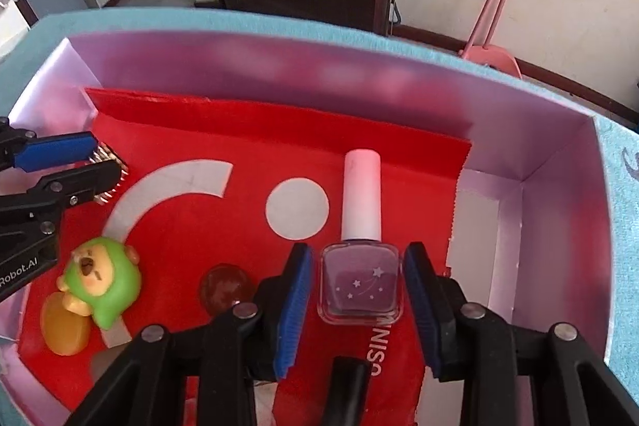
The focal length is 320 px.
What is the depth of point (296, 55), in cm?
12.3
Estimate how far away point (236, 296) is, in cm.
11.7
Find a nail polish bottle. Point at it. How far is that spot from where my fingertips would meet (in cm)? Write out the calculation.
Where the fingertips would meet: at (359, 258), depth ~ 12.9 cm
Nail polish bottle: at (360, 282), depth ~ 12.0 cm
Ahead = object depth - fingertip depth = 12.0 - 12.9 = -0.9 cm
Right of the fingertips ~ 0.0 cm
Down from the fingertips ~ 0.7 cm
Distance = sqrt(ahead**2 + right**2 + down**2) = sqrt((-0.9)**2 + 0.0**2 + 0.7**2) = 1.1 cm
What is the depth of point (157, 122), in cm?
17.0
